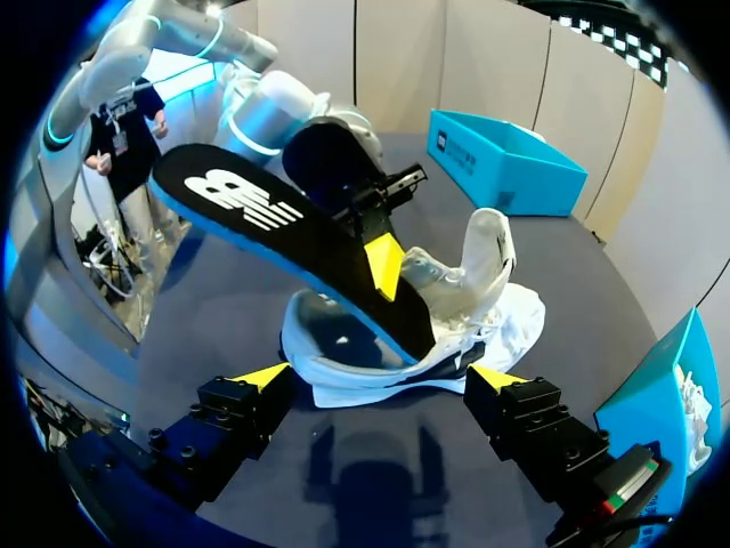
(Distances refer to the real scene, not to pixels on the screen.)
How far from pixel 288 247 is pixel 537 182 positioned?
49.8 cm

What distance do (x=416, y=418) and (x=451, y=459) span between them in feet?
0.194

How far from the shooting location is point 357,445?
194 mm

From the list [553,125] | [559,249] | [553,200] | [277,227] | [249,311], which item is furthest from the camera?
[553,125]

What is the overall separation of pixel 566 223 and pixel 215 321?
752mm

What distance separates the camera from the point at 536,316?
23.5 centimetres

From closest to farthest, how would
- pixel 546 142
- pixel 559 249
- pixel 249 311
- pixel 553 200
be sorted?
pixel 249 311 < pixel 559 249 < pixel 553 200 < pixel 546 142

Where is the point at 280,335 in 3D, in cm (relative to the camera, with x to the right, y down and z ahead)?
(-12.2, 6.6, 27.0)

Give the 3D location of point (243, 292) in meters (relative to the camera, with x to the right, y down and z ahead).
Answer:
(-0.197, 0.017, 0.306)

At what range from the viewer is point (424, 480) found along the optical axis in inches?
6.69

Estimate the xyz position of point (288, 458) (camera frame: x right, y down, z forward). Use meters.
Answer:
(-0.092, 0.177, 0.179)

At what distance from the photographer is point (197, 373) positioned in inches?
8.76

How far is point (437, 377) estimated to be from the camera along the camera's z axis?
0.207 m

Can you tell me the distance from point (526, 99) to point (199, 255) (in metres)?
2.171

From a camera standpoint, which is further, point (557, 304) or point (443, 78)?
point (443, 78)

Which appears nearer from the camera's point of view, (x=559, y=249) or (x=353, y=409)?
(x=353, y=409)

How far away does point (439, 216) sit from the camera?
1.412 ft

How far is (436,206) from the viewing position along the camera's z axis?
1.487 feet

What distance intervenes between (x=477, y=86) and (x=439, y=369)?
1.975m

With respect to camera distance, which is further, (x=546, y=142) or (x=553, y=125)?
(x=546, y=142)

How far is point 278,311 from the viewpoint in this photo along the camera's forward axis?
0.954ft

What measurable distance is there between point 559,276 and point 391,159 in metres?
0.510

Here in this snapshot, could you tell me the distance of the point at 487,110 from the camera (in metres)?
1.378
